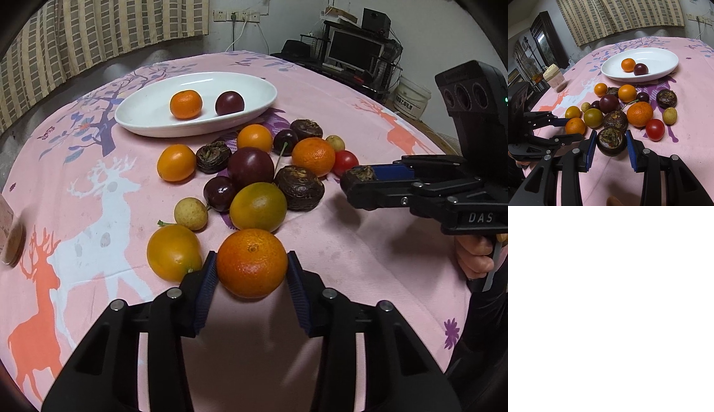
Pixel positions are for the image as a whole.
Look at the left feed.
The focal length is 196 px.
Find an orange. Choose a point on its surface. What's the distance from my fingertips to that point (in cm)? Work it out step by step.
Where the fingertips would meet: at (251, 259), depth ≈ 13.1 cm
Orange: at (252, 263), depth ≈ 10.1 cm
Forward = object depth - fingertip depth = 10.1 - 13.1 = -3.0 cm
Right of the fingertips ≈ 0.1 cm
Down from the fingertips ≈ -0.6 cm
Straight-line distance = √(forward² + right² + down²) = √((-3.0)² + 0.1² + (-0.6)²) = 3.1 cm
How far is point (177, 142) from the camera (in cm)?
21.1
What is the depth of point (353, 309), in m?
0.063
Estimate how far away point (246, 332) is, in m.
0.104
